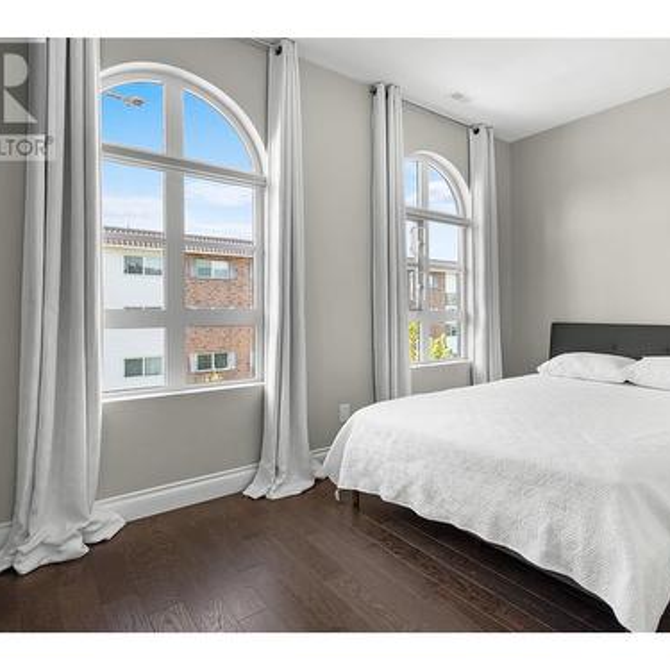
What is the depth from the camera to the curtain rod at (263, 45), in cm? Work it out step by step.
Edge pixels: (243, 40), (279, 43)
Actual size parallel to the image plane ≈ 22.6 cm
Size in the image = √((279 - 243)² + (43 - 40)²) = 36 px
Focal length ≈ 460 px
Distance from the camera = focal length × actual size / size in the image = 460 × 22.6 / 36 = 288.8 cm
